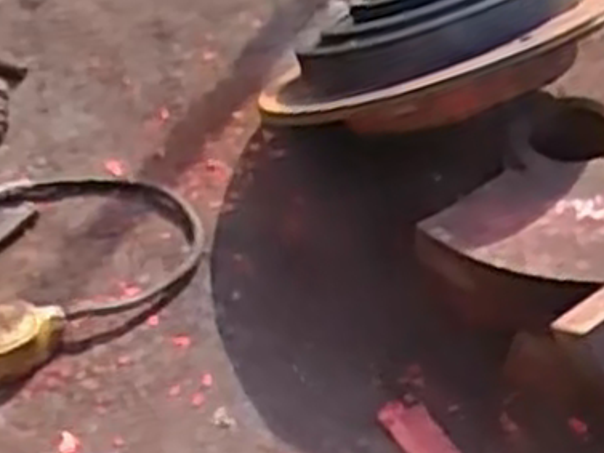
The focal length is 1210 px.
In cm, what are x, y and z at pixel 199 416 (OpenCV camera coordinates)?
(-7.6, 14.1, 89.6)

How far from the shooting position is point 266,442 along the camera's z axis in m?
0.89

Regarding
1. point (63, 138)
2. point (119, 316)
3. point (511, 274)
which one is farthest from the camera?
point (63, 138)

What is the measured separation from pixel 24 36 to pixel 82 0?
0.249ft

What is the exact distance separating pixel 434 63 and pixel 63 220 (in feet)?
1.19

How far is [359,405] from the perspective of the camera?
90.6cm

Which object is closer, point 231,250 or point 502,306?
point 502,306

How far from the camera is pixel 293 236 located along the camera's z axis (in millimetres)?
1017

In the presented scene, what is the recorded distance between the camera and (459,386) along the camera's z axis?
90.1 centimetres

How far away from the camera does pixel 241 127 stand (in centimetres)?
113.2

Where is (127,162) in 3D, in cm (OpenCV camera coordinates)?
(-15.7, -5.8, 109.2)

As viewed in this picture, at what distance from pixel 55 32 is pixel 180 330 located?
1.434 feet

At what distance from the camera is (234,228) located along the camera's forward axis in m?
1.04

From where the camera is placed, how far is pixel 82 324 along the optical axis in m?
0.96

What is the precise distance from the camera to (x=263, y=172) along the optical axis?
109.1 cm

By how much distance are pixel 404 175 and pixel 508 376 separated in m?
0.20

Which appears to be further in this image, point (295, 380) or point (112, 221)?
point (112, 221)

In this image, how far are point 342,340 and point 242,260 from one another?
12.4 cm

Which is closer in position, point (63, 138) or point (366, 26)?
point (366, 26)

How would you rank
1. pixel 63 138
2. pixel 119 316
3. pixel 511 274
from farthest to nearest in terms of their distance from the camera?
1. pixel 63 138
2. pixel 119 316
3. pixel 511 274

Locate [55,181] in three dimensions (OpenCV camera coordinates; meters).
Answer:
(-0.219, -0.040, 1.082)

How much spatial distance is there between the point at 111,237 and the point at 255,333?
17.6cm

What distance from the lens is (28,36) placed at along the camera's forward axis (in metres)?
1.26
